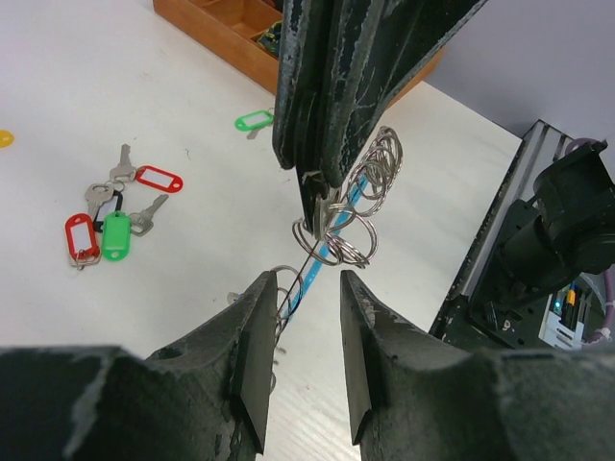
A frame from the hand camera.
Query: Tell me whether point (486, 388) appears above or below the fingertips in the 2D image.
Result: Point (486, 388) appears below the fingertips in the 2D image.
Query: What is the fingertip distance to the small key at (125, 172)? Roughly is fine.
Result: The Euclidean distance from the gripper fingertips to the small key at (125, 172) is 30 centimeters.
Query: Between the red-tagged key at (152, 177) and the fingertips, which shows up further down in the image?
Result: In the image, the fingertips appear further down.
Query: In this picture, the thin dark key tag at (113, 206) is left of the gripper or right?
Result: Horizontally, the thin dark key tag at (113, 206) is offset from the gripper to the left.
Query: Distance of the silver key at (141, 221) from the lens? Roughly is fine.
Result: The depth of the silver key at (141, 221) is 35 centimeters.
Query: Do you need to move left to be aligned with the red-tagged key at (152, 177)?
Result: yes
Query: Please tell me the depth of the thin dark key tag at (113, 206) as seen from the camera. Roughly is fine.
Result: The thin dark key tag at (113, 206) lies at roughly 35 centimeters from the camera.
